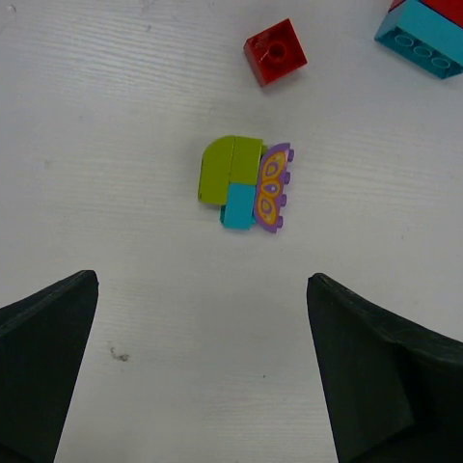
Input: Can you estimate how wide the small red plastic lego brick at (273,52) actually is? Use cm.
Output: roughly 3.4 cm
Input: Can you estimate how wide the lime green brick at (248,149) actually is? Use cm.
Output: roughly 1.8 cm
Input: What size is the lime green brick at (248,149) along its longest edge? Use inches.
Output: roughly 1.2 in
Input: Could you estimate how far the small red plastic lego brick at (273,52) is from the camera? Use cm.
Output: roughly 25.0 cm
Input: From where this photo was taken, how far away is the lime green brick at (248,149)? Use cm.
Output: roughly 25.2 cm
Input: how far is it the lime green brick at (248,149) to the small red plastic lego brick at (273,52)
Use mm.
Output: roughly 67 mm
